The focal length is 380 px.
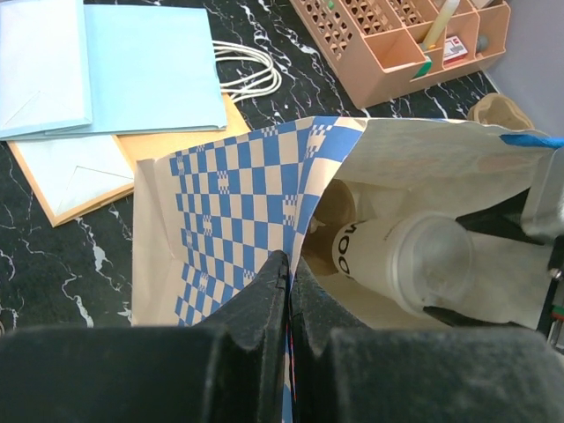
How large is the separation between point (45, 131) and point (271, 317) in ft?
1.52

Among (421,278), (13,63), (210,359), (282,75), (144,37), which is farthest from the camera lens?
(282,75)

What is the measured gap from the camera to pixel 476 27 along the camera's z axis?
2.046ft

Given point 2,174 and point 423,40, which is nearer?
point 2,174

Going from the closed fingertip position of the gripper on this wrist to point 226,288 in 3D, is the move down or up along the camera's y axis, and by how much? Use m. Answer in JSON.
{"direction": "down", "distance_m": 0.021}

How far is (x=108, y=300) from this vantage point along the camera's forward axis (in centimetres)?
41.5

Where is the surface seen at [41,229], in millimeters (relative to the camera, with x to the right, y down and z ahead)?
(-264, 20, 423)

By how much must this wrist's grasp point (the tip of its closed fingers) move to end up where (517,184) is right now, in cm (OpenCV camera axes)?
(15.7, -3.7, 10.1)

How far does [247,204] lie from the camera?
0.17 m

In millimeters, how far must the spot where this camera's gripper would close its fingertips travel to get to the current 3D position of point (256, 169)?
40

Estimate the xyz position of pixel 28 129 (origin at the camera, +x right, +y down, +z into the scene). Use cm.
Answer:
(-28.7, -9.3, 43.7)

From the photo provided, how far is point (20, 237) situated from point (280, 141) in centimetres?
39.5

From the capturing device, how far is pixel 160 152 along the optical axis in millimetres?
483

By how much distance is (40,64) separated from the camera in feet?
1.53

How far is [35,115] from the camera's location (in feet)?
1.46

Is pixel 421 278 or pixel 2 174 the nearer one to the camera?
pixel 421 278

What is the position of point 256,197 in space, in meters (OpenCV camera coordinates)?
(-0.011, -0.006, 0.162)

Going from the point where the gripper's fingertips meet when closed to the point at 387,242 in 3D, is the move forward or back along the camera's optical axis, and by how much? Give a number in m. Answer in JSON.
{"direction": "forward", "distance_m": 0.162}

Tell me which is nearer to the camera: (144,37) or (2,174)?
(2,174)

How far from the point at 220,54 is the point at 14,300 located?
16.17 inches

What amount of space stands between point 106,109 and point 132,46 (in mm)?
106

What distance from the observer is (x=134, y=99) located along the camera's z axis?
19.21 inches

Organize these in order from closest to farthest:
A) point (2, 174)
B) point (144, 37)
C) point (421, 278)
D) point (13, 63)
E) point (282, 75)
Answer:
point (421, 278) → point (2, 174) → point (13, 63) → point (144, 37) → point (282, 75)

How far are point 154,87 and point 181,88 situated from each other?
3.4cm

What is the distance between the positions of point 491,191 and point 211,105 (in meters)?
0.37

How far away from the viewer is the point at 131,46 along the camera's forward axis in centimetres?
51.5

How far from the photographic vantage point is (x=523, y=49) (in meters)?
0.67
